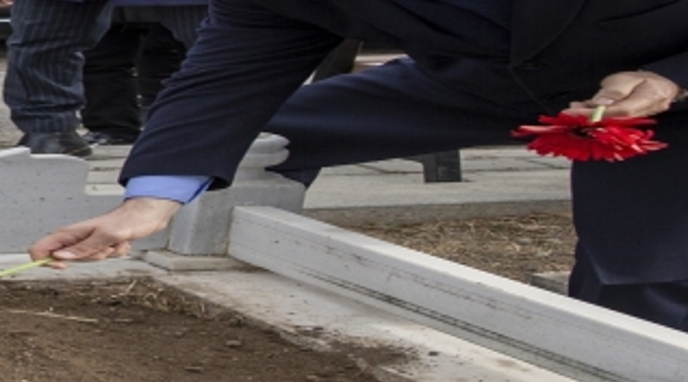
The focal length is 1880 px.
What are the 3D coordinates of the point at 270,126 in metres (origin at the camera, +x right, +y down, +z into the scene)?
(-0.16, -0.14, 4.16)

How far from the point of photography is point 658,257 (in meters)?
3.39

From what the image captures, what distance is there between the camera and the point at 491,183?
19.9 ft

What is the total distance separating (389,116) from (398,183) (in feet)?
7.05

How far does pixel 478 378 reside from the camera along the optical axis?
3.27 meters

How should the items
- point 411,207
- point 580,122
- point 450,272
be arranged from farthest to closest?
point 411,207
point 450,272
point 580,122

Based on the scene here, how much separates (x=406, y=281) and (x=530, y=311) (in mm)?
452

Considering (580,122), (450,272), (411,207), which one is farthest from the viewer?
(411,207)

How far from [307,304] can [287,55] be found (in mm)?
671

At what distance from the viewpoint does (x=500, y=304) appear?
3339mm

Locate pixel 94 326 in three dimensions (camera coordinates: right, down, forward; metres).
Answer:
(-0.49, 0.26, 3.65)

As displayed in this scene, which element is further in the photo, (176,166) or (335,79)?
(335,79)

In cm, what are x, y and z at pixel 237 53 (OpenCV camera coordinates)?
(-19, -25, 340)

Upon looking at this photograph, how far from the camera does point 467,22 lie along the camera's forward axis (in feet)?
10.5

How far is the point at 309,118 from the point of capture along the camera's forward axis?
161 inches

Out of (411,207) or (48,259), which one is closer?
(48,259)

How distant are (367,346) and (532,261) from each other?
4.70 feet

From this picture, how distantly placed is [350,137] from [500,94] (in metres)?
0.51

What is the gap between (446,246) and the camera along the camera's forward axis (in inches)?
198

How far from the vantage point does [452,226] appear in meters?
5.37

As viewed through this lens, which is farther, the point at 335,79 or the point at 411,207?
the point at 411,207

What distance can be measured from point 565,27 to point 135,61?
3515mm

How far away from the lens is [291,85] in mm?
3470
